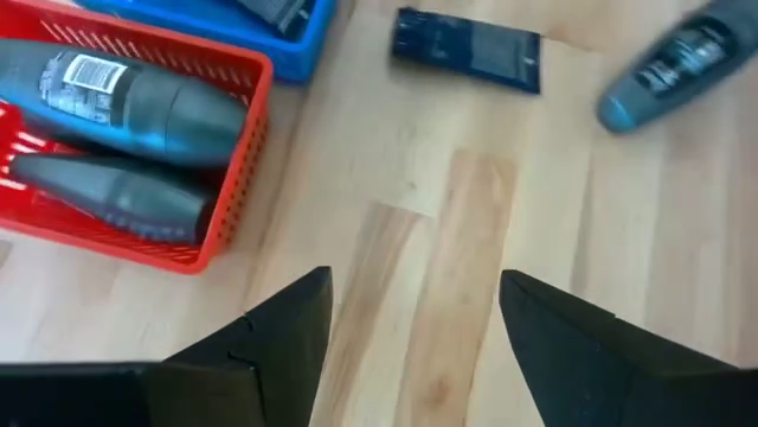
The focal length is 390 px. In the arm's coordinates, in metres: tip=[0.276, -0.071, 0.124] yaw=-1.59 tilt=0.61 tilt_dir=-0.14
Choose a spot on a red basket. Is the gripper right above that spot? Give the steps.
Red basket: pixel (227, 65)
Spot straight below the gripper: (383, 301)
Gap right in the picture ≈ -0.085 m
Gap up in the picture ≈ 0.117 m
Picture right, in the arm's axes = (cos(yaw), sin(yaw)) = (cos(-1.59), sin(-1.59)) = (-0.019, -1.000)
Picture up, in the arm's axes = (-sin(yaw), cos(yaw)) = (1.000, -0.019)
Move = gap right · picture right + gap up · picture up = -0.085 · (-0.019, -1.000) + 0.117 · (1.000, -0.019) = (0.119, 0.083) m
Target = tip + move = (0.276, -0.071) + (0.119, 0.083) = (0.395, 0.012) m
Distance to move = √(0.119² + 0.083²) = 0.145 m
Lined up (within 0.02 m)? 0.145 ≥ 0.02, so no
